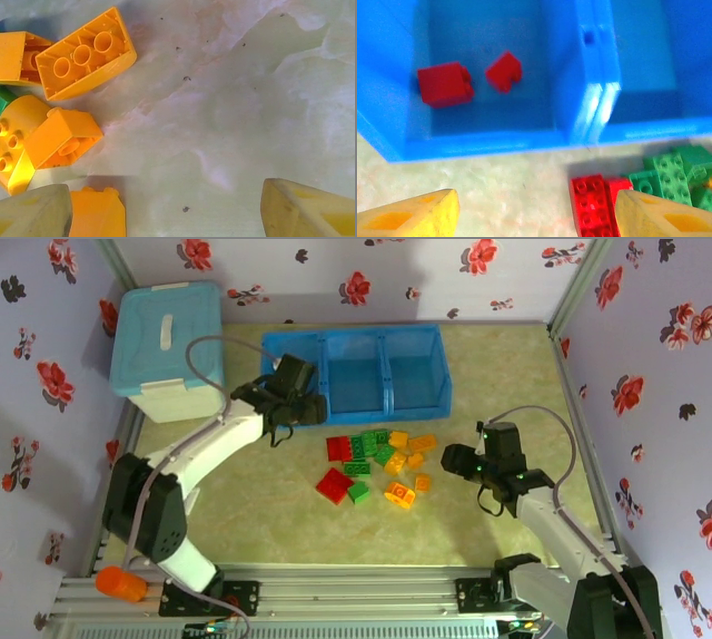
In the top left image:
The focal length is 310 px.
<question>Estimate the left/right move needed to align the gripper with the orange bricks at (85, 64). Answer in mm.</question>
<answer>left: 47 mm</answer>
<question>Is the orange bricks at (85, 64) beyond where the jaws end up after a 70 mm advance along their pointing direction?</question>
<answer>yes</answer>
